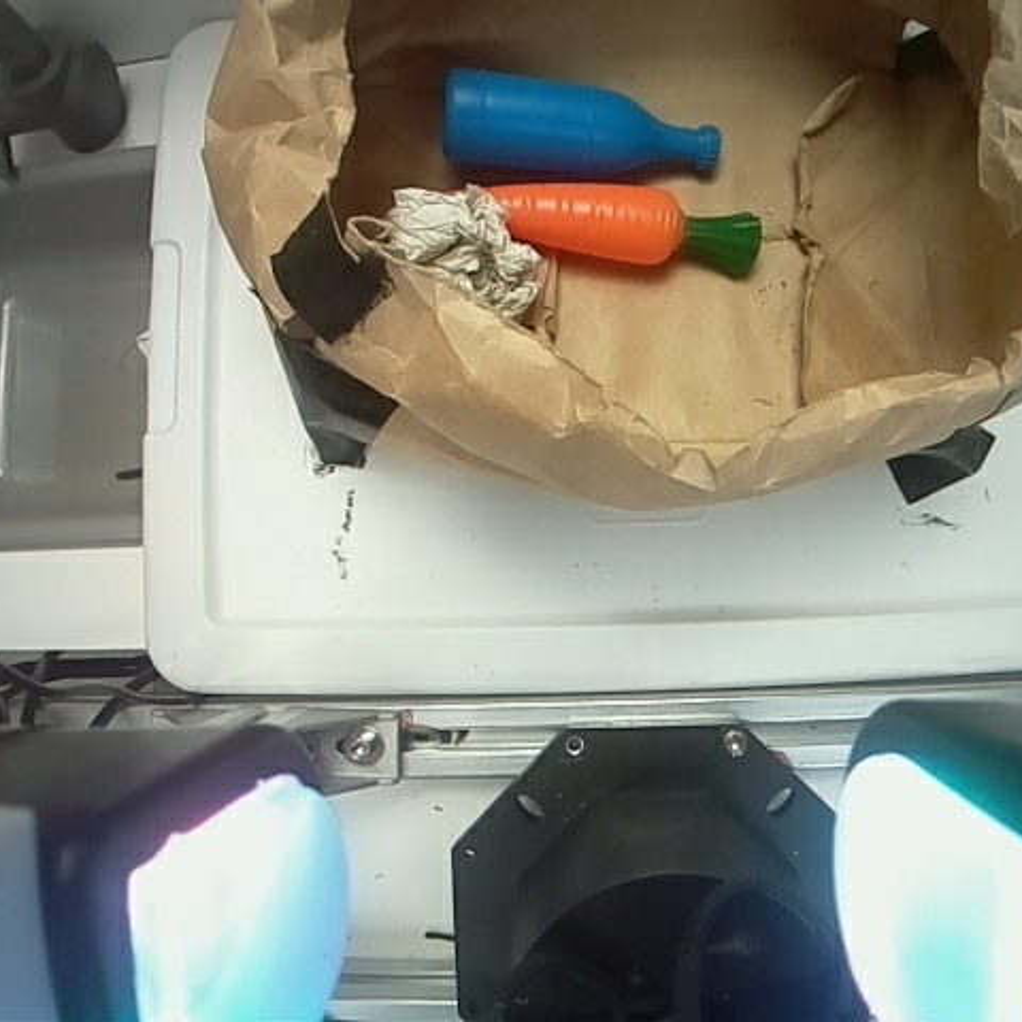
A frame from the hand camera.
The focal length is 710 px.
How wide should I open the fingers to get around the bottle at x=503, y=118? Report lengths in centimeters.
The bottle at x=503, y=118 has a width of 3.3 centimeters.
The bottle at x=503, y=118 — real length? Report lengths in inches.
The longest visible dimension of the bottle at x=503, y=118 is 4.3 inches.
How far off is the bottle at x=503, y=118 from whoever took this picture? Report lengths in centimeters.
From where the picture was taken, the bottle at x=503, y=118 is about 25.7 centimeters away.
